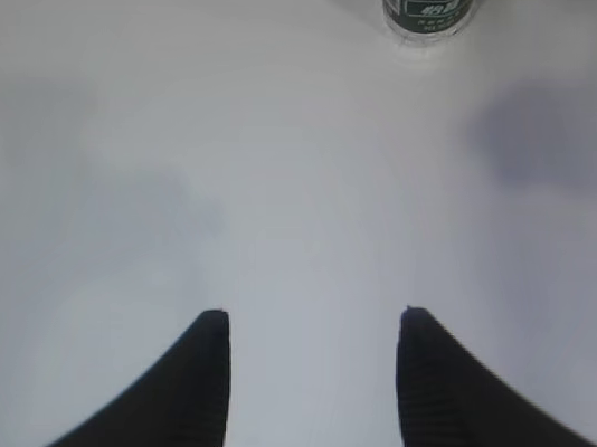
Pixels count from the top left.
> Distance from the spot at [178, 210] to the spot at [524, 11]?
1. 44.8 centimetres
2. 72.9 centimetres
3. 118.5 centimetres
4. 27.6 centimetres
4
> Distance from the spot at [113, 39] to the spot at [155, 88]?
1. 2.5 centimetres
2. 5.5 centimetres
2
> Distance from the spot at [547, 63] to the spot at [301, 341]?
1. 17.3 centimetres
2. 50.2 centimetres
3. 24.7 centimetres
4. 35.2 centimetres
3
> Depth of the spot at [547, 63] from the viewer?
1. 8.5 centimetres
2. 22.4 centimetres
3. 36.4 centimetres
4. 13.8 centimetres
3
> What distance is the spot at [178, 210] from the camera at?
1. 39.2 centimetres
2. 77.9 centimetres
1
